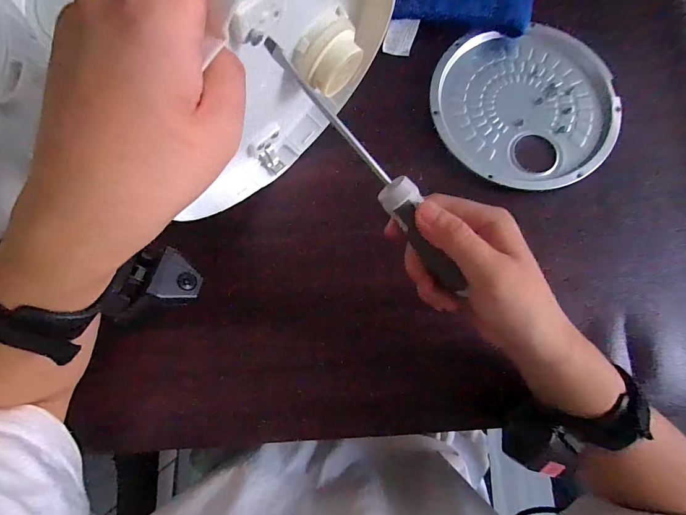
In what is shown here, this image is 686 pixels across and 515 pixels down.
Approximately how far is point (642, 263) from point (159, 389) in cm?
46.3

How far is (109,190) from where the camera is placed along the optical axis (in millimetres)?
129

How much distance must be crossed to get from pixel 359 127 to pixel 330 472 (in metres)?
0.385

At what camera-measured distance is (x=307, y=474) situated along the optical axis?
1.103ft

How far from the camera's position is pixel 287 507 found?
28.4 cm

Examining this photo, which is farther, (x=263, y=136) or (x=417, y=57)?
(x=417, y=57)

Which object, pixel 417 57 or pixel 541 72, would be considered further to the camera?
pixel 417 57

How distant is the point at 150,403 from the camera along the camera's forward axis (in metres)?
0.311

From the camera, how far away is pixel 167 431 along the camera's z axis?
1.027 feet

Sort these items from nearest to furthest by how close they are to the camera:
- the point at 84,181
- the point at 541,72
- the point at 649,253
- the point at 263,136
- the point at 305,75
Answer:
the point at 84,181, the point at 305,75, the point at 263,136, the point at 649,253, the point at 541,72

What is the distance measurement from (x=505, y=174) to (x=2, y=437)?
1.409 feet

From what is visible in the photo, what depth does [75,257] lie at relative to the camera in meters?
0.137

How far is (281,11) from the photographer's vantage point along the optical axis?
182 millimetres

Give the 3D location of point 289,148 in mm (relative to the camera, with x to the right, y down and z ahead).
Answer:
(-53, -107, 342)

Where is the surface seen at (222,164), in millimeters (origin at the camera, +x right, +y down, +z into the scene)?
(-54, -42, 156)

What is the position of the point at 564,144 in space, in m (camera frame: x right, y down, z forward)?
(0.219, -0.112, 0.347)

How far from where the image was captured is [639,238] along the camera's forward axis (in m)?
0.340

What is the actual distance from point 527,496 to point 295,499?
1.064 feet

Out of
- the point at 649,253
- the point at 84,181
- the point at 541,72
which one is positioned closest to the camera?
the point at 84,181

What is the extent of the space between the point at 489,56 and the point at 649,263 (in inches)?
10.14

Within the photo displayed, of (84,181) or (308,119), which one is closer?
(84,181)

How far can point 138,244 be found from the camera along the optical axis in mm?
144

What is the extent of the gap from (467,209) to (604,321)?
0.692 feet
